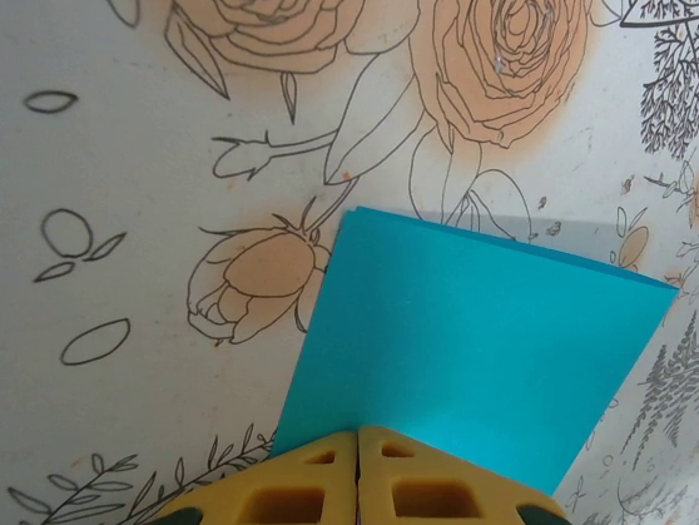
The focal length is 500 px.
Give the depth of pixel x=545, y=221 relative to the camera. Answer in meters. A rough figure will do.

0.10

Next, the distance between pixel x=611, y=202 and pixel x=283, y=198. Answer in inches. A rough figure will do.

3

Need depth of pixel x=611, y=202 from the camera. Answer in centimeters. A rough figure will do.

11

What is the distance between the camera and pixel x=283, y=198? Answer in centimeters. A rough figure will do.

7

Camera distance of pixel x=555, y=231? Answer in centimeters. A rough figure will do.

11

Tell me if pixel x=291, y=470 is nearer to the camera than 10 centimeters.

yes

